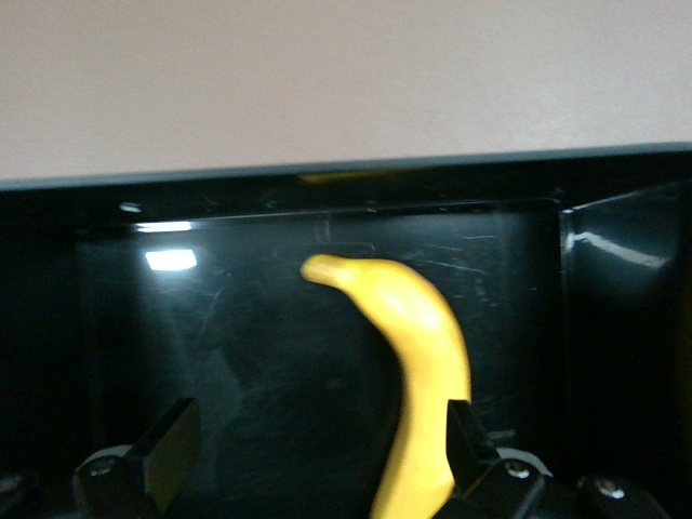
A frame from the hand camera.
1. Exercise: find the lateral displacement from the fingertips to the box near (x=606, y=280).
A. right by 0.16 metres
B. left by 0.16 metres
A
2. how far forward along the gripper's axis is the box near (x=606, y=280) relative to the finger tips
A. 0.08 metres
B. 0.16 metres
A
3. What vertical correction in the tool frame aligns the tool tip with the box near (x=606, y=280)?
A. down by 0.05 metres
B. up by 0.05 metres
B
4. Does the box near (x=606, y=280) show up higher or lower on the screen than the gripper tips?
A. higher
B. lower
A
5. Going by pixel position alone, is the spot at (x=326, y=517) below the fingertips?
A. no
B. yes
B
